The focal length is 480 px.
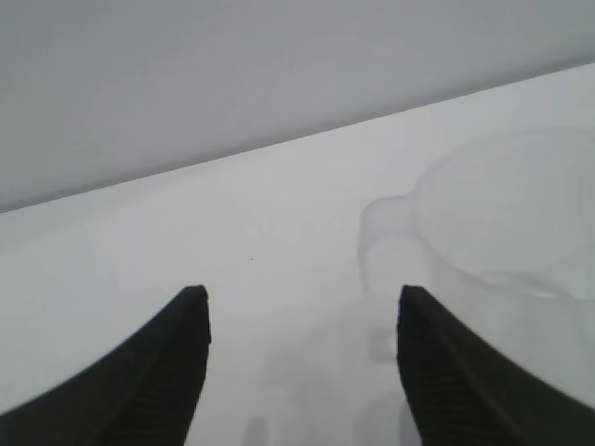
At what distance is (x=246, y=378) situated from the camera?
0.707 feet

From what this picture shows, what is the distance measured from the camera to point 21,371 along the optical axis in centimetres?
25.1

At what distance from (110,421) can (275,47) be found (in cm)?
30.5

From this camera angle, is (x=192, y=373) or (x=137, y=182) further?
(x=137, y=182)

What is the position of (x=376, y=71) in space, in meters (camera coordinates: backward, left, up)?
(-0.346, -0.052, 0.100)

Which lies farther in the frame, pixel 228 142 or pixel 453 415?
pixel 228 142

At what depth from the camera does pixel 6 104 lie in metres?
0.321

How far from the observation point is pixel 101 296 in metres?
0.280

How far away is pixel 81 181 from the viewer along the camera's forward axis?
369 mm

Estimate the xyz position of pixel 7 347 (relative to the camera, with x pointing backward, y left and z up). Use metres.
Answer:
(-0.266, 0.163, -0.076)

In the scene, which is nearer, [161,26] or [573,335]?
[573,335]

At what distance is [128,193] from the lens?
1.191 feet

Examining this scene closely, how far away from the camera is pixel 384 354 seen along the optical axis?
8.18 inches

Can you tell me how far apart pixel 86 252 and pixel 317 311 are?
0.173 metres

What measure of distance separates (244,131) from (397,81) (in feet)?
0.391

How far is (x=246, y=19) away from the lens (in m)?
0.321

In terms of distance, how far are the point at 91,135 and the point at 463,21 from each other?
271mm

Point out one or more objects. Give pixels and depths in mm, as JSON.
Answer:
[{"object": "scoop", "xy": [502, 224], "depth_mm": 249}]
